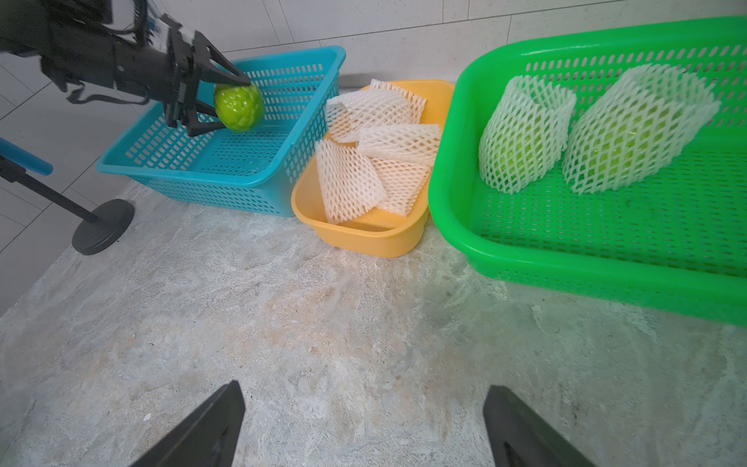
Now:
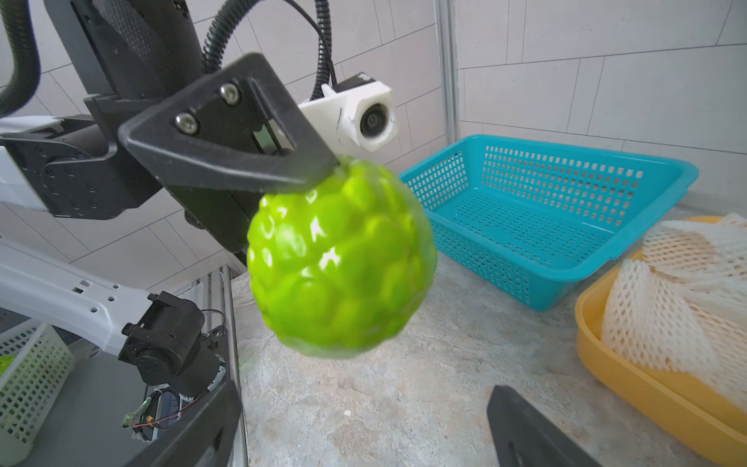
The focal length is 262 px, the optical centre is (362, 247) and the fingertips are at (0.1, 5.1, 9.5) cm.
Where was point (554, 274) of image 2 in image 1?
[254, 179]
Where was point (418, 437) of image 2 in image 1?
[218, 385]
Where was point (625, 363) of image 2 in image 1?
[333, 227]
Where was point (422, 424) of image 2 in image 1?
[220, 371]
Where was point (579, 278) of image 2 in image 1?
[272, 174]
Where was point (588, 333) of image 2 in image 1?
[300, 215]
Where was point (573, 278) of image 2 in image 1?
[266, 177]
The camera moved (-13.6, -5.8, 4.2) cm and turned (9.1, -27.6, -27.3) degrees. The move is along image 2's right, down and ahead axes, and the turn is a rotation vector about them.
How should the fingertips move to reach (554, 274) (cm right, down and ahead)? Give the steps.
Same point in image 1: (254, 179)
Lens distortion: small
With the camera's turn undone = (254, 179) rotated by (-9.1, 27.6, 27.3) degrees = (413, 214)
Disparity in x = 413 - 554 = -141 px
Pixels from centre = 413 - 362 = 51 px
Depth = (focal length · move right - pixels from centre · move ahead) / disparity = (262 · (-13.6) - 51 · 4.2) / (-141) = (-3563.2 - 214.2) / (-141) = -3777.4 / (-141) = 26.8 cm
Right of the camera ≈ 19.8 cm
Down from the camera ≈ 2.5 cm
Offset = (right, down, depth) - fingertips = (19.8, 2.5, 26.8) - (0.1, 5.1, 9.5) = (19.7, -2.6, 17.3) cm
Between the fingers? no
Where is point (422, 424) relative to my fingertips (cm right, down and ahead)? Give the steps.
Same point in image 1: (220, 371)
Lens distortion: small
With the camera's turn undone = (220, 371) rotated by (-9.1, 27.6, 27.3) degrees = (306, 353)
Disparity in x = 306 - 422 = -116 px
Pixels from centre = 306 - 362 = -56 px
Depth = (focal length · move right - pixels from centre · move ahead) / disparity = (262 · (-13.6) - (-56) · 4.2) / (-116) = (-3563.2 - (-235.2)) / (-116) = -3328 / (-116) = 28.7 cm
Right of the camera ≈ 6.7 cm
Down from the camera ≈ 18.1 cm
Offset = (right, down, depth) - fingertips = (6.7, 18.1, 28.7) - (0.1, 5.1, 9.5) = (6.6, 13.0, 19.2) cm
Between the fingers? no
